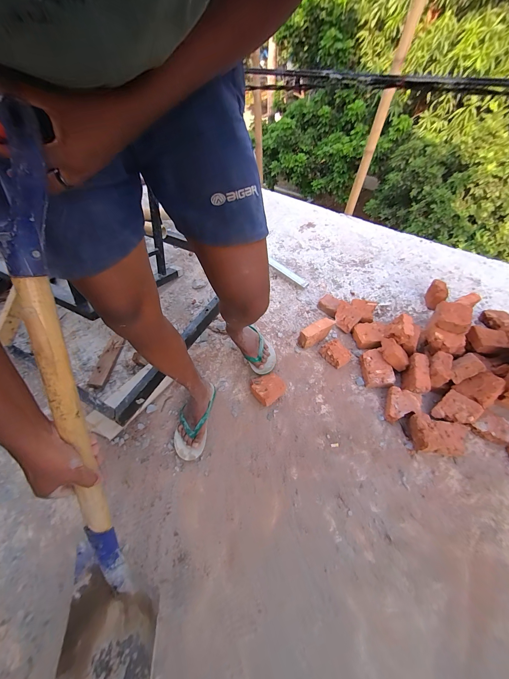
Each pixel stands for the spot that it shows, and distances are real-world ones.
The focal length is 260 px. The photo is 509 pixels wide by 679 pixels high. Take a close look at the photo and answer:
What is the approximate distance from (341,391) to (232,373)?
17.03 inches

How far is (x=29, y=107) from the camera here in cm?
26.8

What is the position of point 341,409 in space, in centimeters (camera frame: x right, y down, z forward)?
(31.6, 25.5, 95.3)

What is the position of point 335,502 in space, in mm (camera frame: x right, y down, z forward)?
(239, 484, 777)

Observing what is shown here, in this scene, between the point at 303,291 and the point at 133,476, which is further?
the point at 303,291

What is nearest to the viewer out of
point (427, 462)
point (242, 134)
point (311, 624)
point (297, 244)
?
point (242, 134)

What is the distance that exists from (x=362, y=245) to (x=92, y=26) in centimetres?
165.7

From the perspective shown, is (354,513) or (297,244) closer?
(354,513)

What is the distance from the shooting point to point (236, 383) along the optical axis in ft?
3.358

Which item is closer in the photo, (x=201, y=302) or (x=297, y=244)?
(x=201, y=302)

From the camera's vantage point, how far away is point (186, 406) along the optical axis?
0.932m

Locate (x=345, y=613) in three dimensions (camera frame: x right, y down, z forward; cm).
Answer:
(21.9, 66.2, 63.3)

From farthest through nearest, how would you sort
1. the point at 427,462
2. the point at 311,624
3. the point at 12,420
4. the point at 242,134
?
1. the point at 427,462
2. the point at 311,624
3. the point at 242,134
4. the point at 12,420

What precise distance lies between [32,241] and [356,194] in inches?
94.04

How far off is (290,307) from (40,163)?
3.524ft

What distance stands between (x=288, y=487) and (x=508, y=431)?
2.399 ft

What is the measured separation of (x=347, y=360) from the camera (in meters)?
1.046

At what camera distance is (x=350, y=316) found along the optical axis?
3.756ft

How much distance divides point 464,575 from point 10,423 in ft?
3.411

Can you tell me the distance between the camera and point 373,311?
1217mm

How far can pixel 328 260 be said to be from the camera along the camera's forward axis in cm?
149.2

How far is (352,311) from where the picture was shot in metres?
1.160

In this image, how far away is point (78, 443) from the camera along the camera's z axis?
0.391 m
